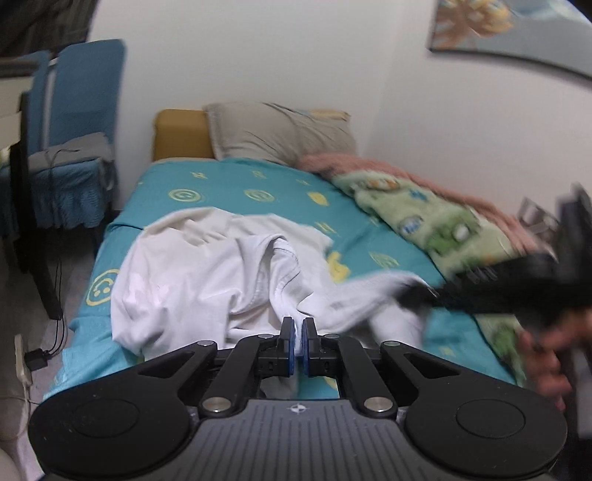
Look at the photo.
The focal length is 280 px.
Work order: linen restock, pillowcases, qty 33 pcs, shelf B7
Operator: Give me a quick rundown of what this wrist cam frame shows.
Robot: A black two-fingered gripper is reaching over a bed with a teal patterned sheet, where a crumpled white garment or cloth is lying. A second black device, with a hand by it, comes in from the right and seems to be holding part of the cloth. A pillow and a green patterned blanket are further back, with a picture on the wall.
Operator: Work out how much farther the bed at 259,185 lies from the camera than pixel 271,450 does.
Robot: 758 millimeters
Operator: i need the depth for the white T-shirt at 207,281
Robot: 250 millimeters
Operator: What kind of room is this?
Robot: It looks like a bedroom with plain, light-coloured walls.
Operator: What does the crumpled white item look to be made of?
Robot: It looks like soft fabric.
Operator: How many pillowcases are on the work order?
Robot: 33 pcs
